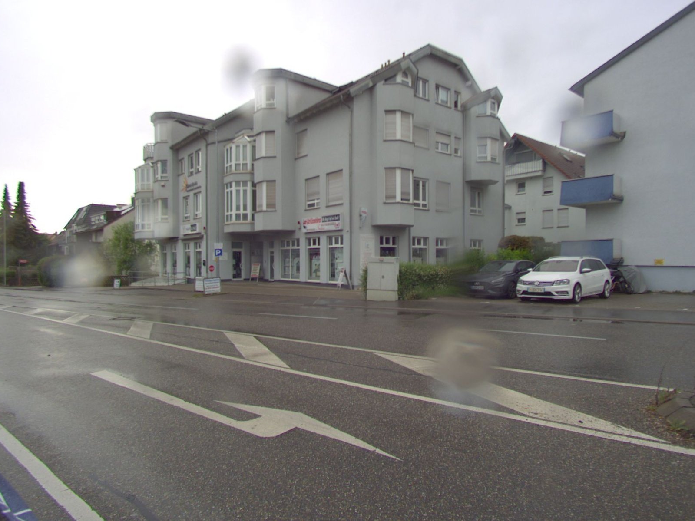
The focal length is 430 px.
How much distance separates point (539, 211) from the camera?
3836 cm

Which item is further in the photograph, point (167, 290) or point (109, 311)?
point (167, 290)

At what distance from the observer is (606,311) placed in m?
12.1

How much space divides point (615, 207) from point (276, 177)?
16.7m

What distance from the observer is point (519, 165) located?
38926 mm

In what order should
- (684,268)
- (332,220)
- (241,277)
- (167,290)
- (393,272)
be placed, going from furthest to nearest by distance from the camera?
(241,277)
(167,290)
(332,220)
(684,268)
(393,272)

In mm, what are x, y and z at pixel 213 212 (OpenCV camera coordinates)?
(-8590, -3001, 27375)

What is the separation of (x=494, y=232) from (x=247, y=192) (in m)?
16.3

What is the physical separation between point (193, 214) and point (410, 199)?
50.9ft

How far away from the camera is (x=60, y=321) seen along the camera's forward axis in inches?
492

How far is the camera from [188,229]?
29.6 metres

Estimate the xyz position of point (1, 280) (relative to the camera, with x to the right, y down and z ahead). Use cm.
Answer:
(-4025, 229, 4894)

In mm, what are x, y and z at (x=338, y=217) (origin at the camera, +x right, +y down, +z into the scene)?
(-472, -2123, 22106)

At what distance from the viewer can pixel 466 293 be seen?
53.0 ft

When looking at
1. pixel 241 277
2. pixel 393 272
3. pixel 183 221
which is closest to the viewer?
pixel 393 272

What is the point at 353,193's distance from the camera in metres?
21.2

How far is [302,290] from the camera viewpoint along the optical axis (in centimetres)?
2307

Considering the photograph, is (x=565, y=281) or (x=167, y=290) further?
(x=167, y=290)

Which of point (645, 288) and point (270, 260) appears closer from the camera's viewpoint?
point (645, 288)

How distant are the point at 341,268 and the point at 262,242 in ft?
26.3

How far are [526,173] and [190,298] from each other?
30.5 m

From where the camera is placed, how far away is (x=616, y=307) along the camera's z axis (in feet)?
42.7

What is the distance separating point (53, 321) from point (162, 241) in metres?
22.9
